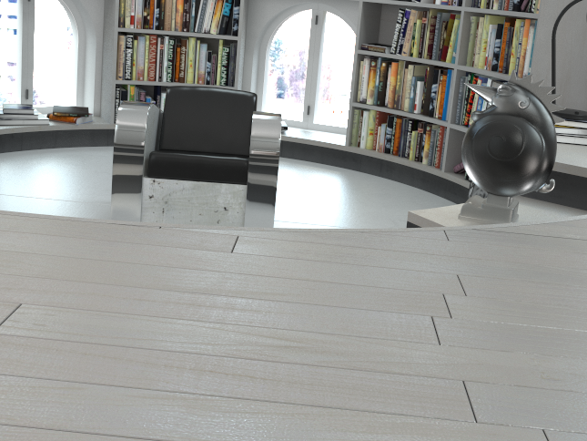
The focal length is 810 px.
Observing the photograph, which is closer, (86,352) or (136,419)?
(136,419)

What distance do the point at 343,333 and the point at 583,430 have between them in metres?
0.44

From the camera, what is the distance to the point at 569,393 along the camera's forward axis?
133 cm

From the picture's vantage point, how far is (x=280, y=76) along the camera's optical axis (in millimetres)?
29033

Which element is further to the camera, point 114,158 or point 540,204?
point 114,158

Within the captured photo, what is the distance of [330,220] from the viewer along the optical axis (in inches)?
185

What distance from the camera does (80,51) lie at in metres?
6.35

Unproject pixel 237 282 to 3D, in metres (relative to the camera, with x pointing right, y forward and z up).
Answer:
(-0.12, 1.67, -0.13)

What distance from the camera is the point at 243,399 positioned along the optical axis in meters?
1.22

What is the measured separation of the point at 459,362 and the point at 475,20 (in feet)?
13.6

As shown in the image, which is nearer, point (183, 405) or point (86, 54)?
point (183, 405)

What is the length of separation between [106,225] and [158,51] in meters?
4.38

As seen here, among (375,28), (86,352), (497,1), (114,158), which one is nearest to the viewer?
(86,352)

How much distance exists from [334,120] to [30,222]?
28.5m

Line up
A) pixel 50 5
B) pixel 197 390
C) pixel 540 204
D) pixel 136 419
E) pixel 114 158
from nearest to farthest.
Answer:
pixel 136 419 → pixel 197 390 → pixel 540 204 → pixel 114 158 → pixel 50 5

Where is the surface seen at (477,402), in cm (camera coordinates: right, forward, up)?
(28, 127, -28)

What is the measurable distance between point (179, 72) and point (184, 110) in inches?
73.9

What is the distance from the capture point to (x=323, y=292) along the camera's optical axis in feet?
5.45

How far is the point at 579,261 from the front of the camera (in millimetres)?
2016

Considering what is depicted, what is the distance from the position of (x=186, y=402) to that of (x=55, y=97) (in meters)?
24.8

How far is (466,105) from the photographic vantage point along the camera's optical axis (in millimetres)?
5265

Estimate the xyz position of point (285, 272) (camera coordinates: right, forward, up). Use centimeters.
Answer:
(-2, 176, -11)

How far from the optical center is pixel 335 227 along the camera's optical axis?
15.0 ft
